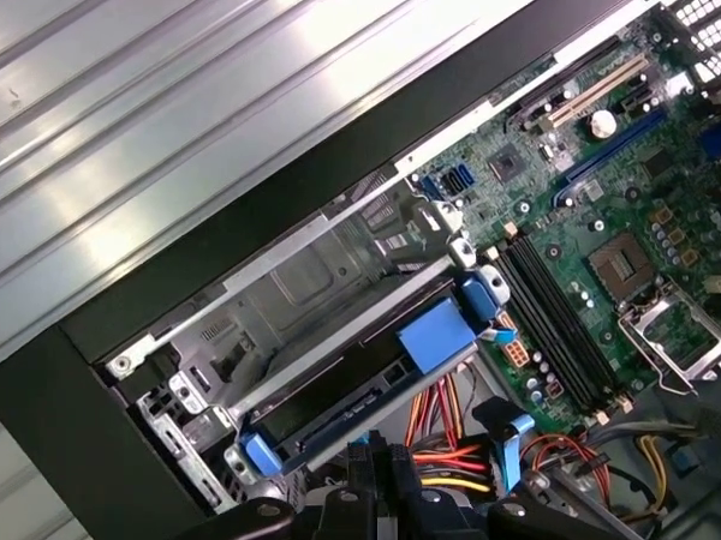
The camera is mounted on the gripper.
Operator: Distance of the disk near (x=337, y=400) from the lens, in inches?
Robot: I'd say 7.5 in.
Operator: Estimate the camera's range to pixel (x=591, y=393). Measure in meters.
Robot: About 0.338 m from the camera.
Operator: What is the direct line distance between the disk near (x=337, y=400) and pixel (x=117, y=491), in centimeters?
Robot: ~8.4 cm
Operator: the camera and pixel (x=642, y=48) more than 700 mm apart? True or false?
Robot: false
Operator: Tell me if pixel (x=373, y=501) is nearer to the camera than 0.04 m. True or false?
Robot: false
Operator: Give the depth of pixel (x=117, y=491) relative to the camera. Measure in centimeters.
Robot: Around 16.1 cm.
